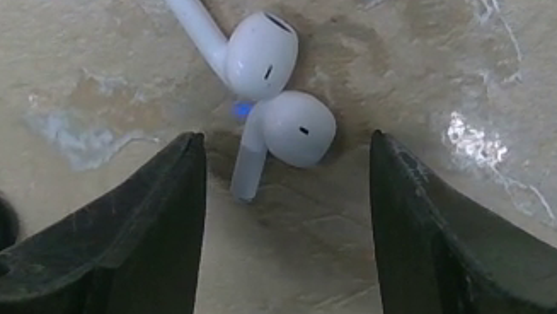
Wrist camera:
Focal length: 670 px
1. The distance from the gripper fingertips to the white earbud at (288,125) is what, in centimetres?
About 0.8 centimetres.
